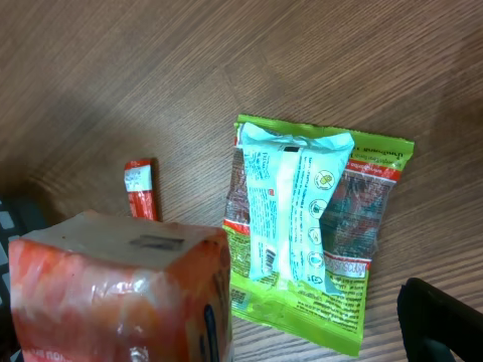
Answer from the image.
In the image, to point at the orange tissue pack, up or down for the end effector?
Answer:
up
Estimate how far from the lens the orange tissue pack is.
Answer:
6.5 cm
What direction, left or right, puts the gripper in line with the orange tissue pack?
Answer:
left
